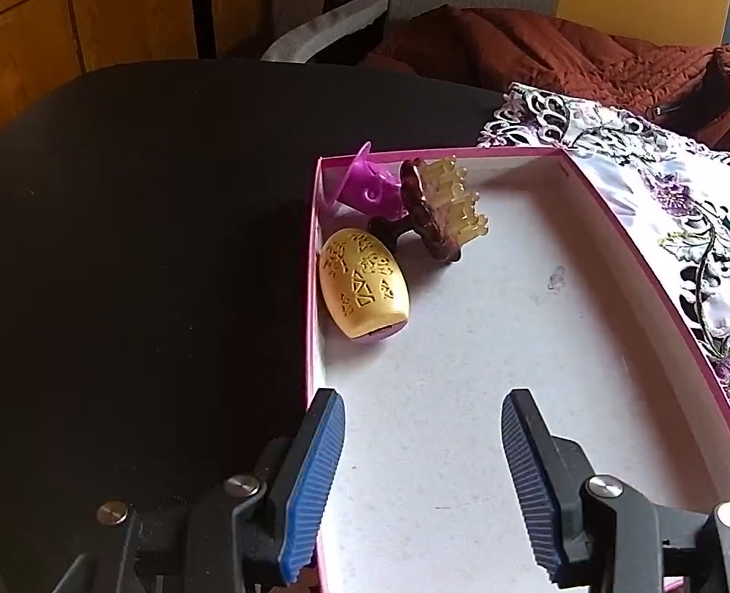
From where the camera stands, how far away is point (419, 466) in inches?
7.40

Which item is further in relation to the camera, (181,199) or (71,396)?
(181,199)

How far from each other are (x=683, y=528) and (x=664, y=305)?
0.18m

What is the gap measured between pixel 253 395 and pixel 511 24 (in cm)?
75.9

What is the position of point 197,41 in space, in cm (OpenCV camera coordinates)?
(-47.1, -66.9, 101.0)

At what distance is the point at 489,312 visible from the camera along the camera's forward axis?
0.24 meters

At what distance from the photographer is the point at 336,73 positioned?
0.49m

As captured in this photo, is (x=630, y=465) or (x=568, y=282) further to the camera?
(x=568, y=282)

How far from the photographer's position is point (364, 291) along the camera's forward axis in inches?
8.88

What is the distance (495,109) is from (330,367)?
33.6cm

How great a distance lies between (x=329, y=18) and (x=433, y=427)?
77.5cm

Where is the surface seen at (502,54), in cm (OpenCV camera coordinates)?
(21.1, -38.9, 62.3)

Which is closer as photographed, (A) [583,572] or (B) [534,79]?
(A) [583,572]

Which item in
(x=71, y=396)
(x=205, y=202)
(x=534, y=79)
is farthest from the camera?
(x=534, y=79)

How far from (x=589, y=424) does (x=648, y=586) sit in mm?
164

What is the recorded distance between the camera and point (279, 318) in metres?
0.25

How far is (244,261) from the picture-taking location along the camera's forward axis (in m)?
0.28

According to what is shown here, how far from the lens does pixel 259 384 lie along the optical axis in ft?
0.73

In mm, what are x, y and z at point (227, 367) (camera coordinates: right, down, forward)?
(-74, 37, 230)

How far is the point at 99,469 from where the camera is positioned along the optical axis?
0.623ft

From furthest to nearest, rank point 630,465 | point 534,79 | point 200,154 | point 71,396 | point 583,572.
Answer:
point 534,79
point 200,154
point 71,396
point 630,465
point 583,572

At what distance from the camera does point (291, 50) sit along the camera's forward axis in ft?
2.06

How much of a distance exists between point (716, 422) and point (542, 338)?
10.6cm
